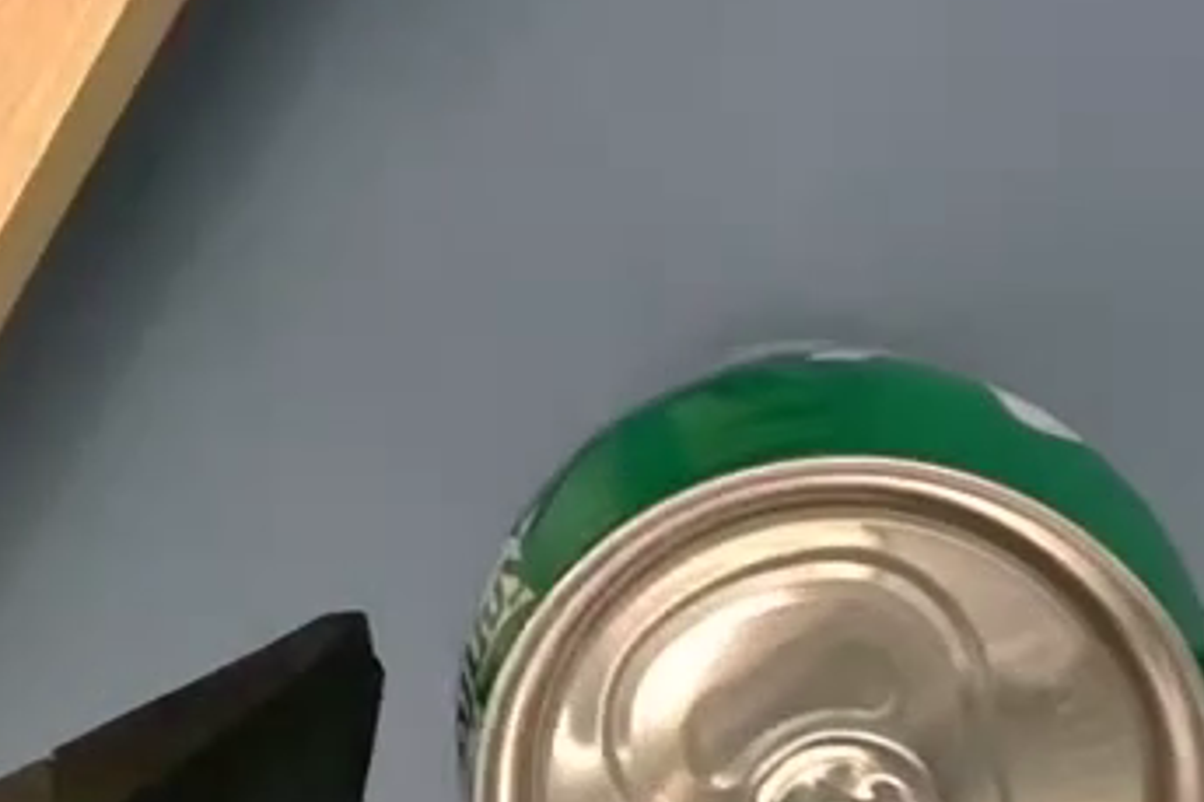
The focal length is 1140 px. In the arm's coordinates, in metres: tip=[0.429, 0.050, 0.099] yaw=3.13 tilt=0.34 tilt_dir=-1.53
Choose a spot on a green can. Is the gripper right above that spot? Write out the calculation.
Green can: at (848, 751)
Where the gripper would land: (780, 672)
Error right in the image ≈ 0.003 m
Error up in the image ≈ -0.002 m
Image right, in the arm's axes = (cos(yaw), sin(yaw)) = (cos(3.13), sin(3.13)) = (-1.000, 0.012)
Image up, in the arm's axes = (-sin(yaw), cos(yaw)) = (-0.012, -1.000)
Move = error right × image right + error up × image up = 0.003 × (-1.000, 0.012) + (-0.002) × (-0.012, -1.000) = (-0.003, 0.002) m
Target = tip + move = (0.429, 0.050) + (-0.003, 0.002) = (0.426, 0.052) m
Length of the move = √((-0.003)² + 0.002²) = 0.004 m
Lined up (within 0.02 m)? 0.004 < 0.02, so yes
